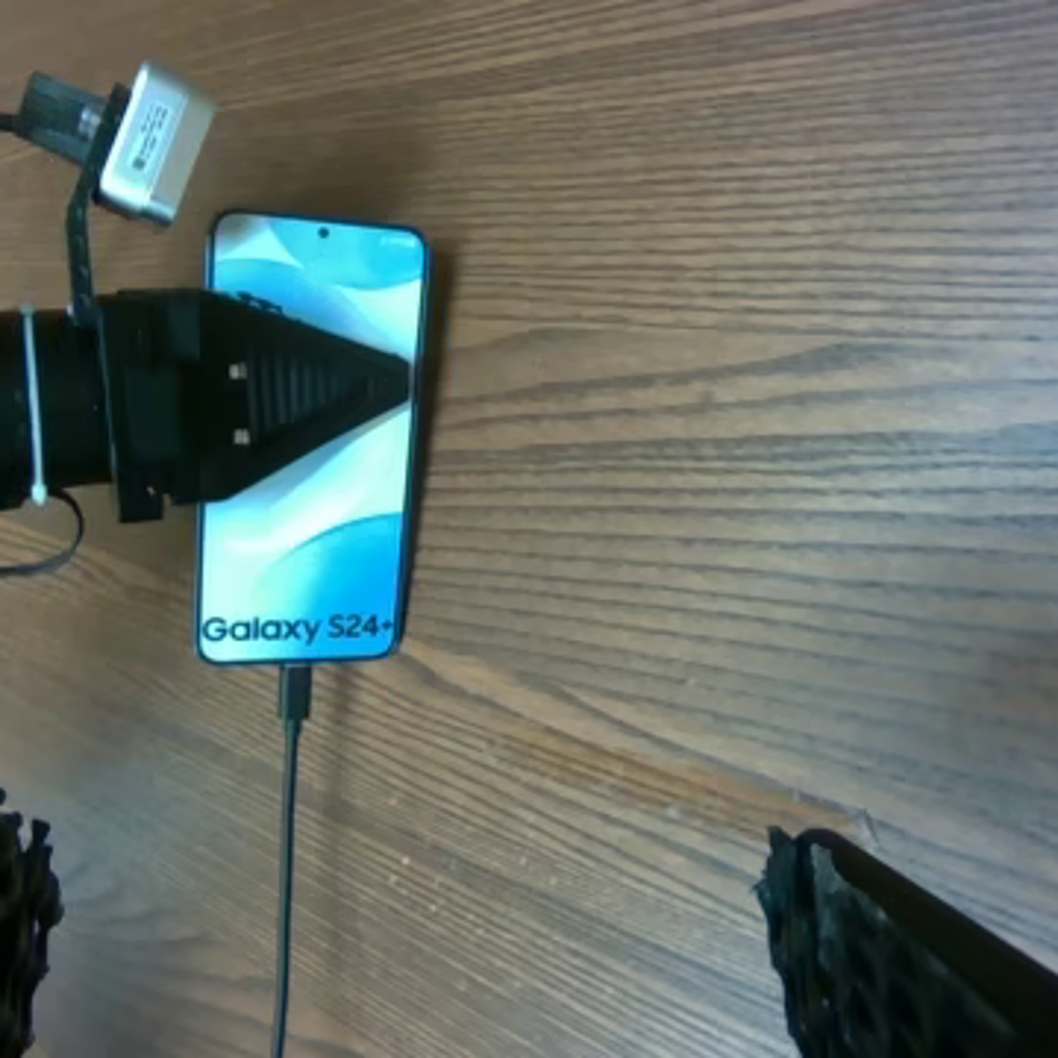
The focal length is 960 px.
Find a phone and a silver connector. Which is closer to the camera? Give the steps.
Phone: pixel (301, 586), depth: about 34.2 cm
Silver connector: pixel (171, 107), depth: about 27.3 cm
Compare the depths: 27.3 < 34.2
Closer to the camera: silver connector
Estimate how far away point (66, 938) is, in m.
0.514
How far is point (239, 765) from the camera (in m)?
0.424
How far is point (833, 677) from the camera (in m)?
0.272
